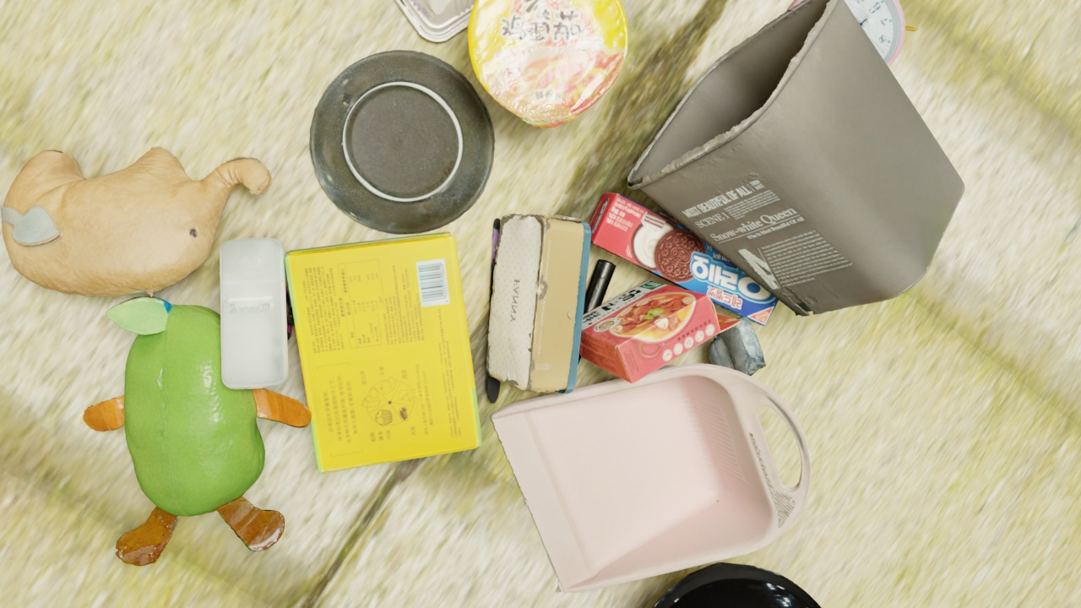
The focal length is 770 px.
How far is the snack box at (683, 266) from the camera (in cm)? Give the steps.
Endpoints: (594, 214), (778, 302)
Physical size ≈ 20.8 cm
Apparent size = √((778 - 594)² + (302 - 214)²) = 204 px
Distance = focal length × physical size / apparent size = 770 × 20.8 / 204 = 78.5 cm
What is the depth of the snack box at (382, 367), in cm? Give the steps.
Endpoints: (368, 241), (400, 460)
Physical size ≈ 21.3 cm
Apparent size = √((400 - 368)² + (460 - 241)²) = 221 px
Distance = focal length × physical size / apparent size = 770 × 21.3 / 221 = 74.2 cm
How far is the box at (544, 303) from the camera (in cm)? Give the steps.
Endpoints: (548, 216), (529, 391)
Physical size ≈ 17.1 cm
Apparent size = √((548 - 529)² + (391 - 216)²) = 176 px
Distance = focal length × physical size / apparent size = 770 × 17.1 / 176 = 74.8 cm
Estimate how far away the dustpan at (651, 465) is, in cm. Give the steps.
Endpoints: (526, 503), (804, 439)
Physical size ≈ 28.2 cm
Apparent size = √((804 - 526)² + (503 - 439)²) = 285 px
Distance = focal length × physical size / apparent size = 770 × 28.2 / 285 = 76.2 cm
